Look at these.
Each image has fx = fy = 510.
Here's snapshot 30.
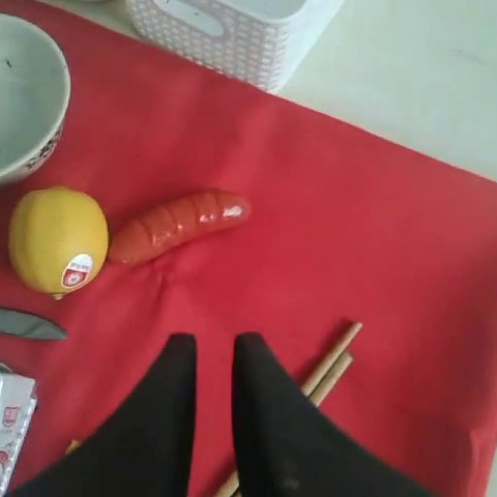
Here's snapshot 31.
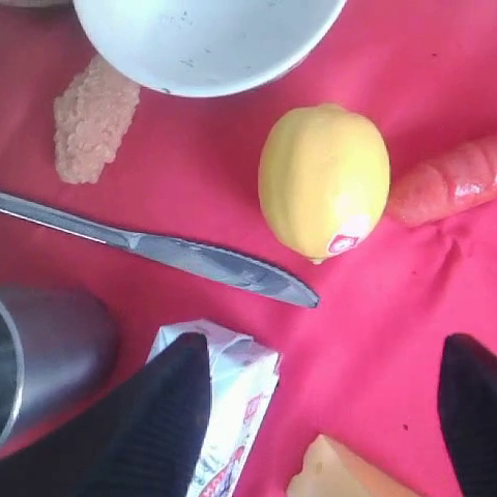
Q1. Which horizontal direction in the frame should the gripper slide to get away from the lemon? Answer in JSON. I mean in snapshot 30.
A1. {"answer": "right"}

